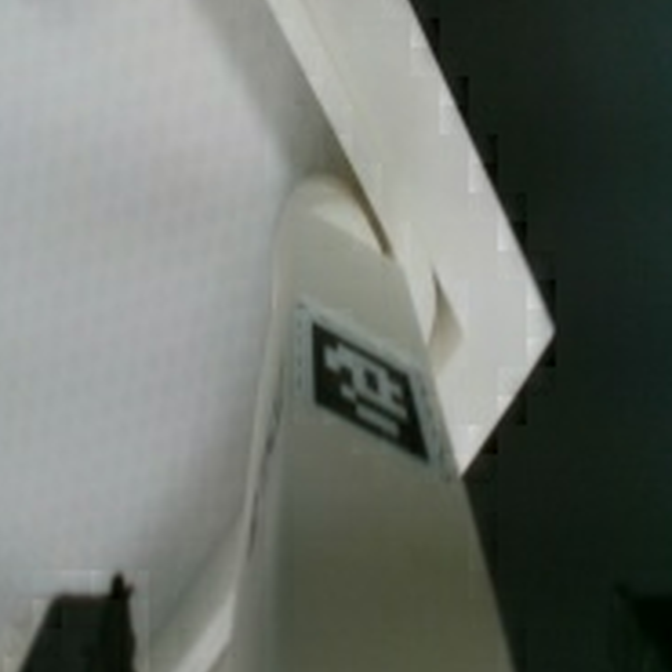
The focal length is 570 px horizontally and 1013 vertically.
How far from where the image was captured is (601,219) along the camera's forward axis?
0.200m

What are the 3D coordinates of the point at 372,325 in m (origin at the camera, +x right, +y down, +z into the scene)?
(0.008, -0.001, 0.125)

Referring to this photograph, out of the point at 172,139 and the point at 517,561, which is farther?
the point at 517,561

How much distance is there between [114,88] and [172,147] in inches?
0.75

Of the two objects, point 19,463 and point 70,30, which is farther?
point 19,463

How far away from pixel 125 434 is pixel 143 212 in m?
0.044

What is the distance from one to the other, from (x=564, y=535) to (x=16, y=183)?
204 mm

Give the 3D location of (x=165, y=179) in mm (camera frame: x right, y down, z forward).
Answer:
(-53, -27, 179)

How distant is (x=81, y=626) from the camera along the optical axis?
78mm

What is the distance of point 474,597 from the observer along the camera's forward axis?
7.9 cm

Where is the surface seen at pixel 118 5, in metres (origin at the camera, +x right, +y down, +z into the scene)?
(-0.064, -0.054, 0.168)

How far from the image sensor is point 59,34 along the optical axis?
167mm

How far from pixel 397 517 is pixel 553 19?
5.49 inches

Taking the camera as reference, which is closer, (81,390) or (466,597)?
(466,597)

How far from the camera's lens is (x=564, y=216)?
0.650 ft

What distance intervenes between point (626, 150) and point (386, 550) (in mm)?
160

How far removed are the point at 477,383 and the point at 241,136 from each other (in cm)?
8.5

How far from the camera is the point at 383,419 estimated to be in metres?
0.100

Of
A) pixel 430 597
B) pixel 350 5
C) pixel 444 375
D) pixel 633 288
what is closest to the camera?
pixel 430 597

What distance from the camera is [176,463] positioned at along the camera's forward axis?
0.197 metres

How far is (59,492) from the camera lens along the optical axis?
0.194 m

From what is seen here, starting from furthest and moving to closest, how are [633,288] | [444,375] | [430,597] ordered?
[633,288], [444,375], [430,597]

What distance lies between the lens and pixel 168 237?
0.598 feet
